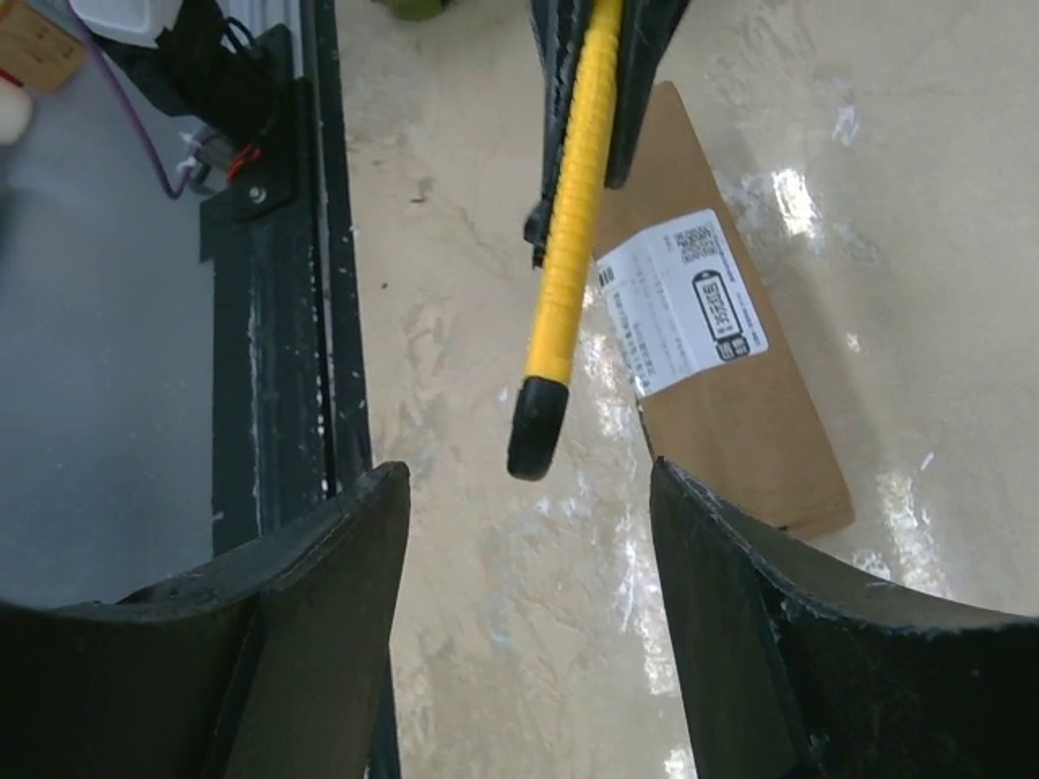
Imagine wiping the image blank with a sideways stroke beginning at the right border. Does the box located at 726,406 vanish ahead of the centre point? yes
Pushing the box located at 726,406 leftward: does that bring it nearer the image centre? yes
